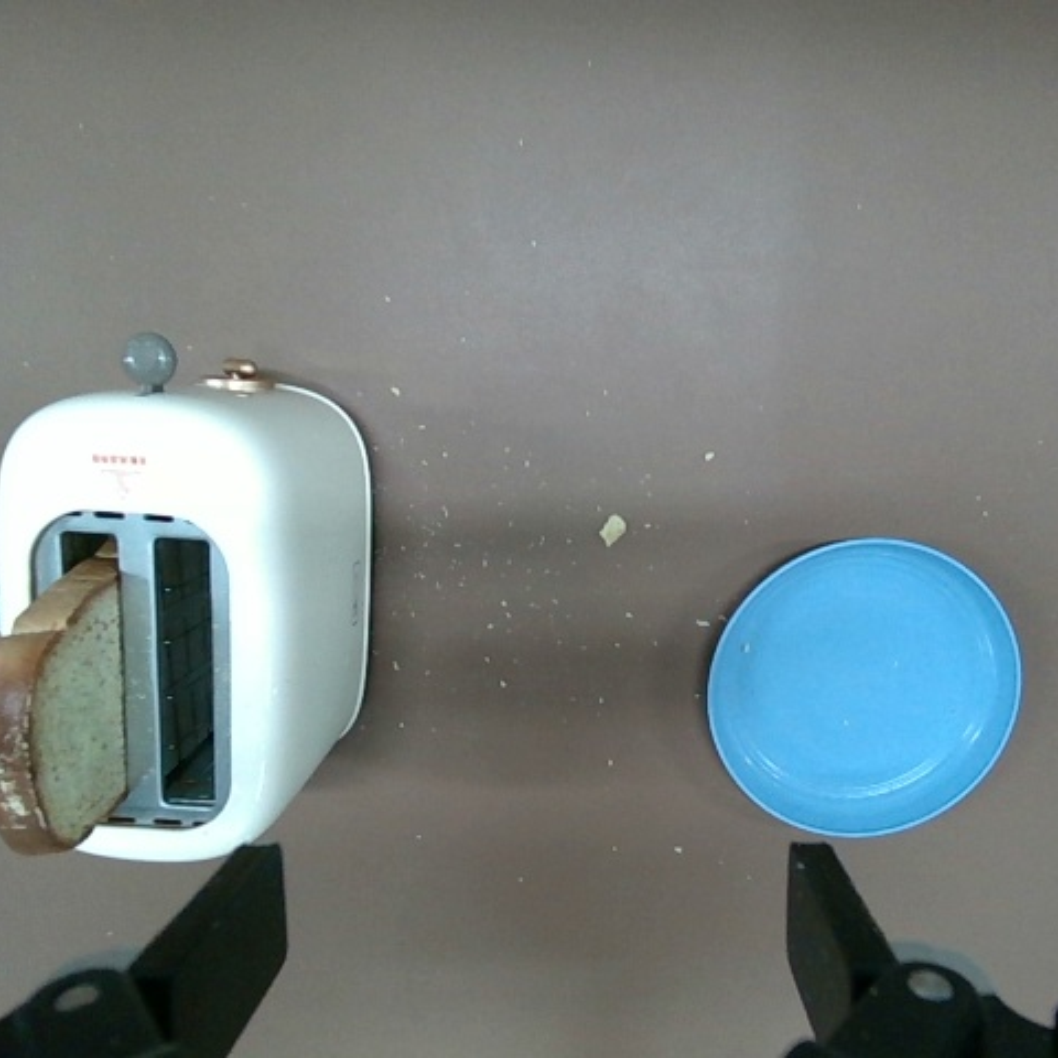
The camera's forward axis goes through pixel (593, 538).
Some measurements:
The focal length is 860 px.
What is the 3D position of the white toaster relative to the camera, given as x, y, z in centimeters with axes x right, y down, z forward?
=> (-15.9, -2.4, 36.8)
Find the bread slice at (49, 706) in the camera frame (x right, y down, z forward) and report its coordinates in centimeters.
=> (-21.0, 6.5, 32.7)
